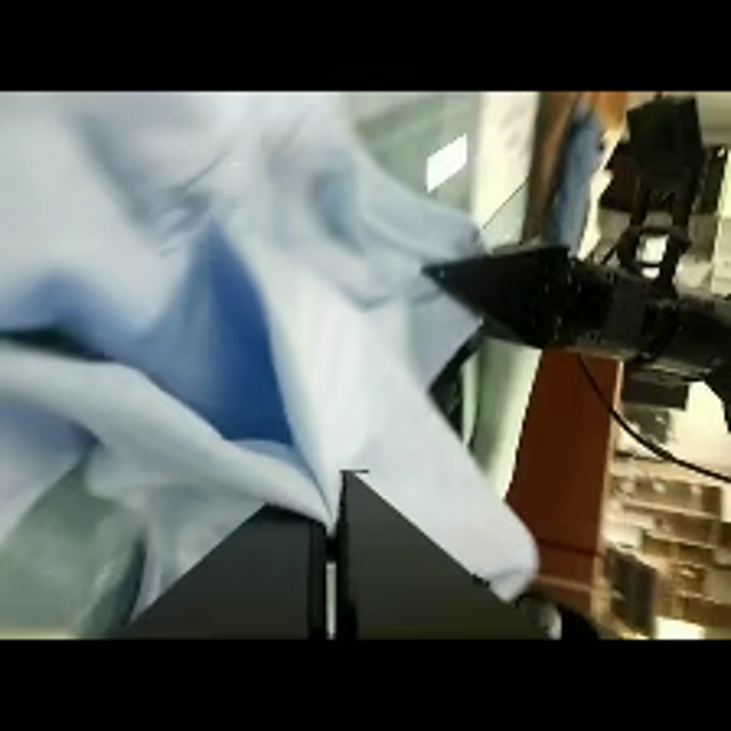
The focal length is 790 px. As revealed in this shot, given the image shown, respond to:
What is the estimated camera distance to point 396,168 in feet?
1.73

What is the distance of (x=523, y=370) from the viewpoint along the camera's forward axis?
694 millimetres

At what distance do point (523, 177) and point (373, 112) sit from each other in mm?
549

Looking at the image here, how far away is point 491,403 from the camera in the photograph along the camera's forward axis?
70.4 cm

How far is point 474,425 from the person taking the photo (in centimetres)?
72.1

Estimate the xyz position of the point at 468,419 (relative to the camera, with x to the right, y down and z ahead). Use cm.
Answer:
(11.4, 3.7, 70.0)

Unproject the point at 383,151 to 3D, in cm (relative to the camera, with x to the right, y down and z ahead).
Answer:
(2.7, -14.4, 49.8)

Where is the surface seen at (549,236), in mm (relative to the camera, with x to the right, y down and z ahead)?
(296, -201, 1107)

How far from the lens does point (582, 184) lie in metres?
1.08

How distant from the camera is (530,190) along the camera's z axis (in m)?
1.03

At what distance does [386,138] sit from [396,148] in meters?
0.02

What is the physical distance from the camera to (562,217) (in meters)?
1.09

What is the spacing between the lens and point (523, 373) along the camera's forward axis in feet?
2.28

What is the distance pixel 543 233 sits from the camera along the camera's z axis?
1109 millimetres

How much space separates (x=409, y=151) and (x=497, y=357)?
0.21 m
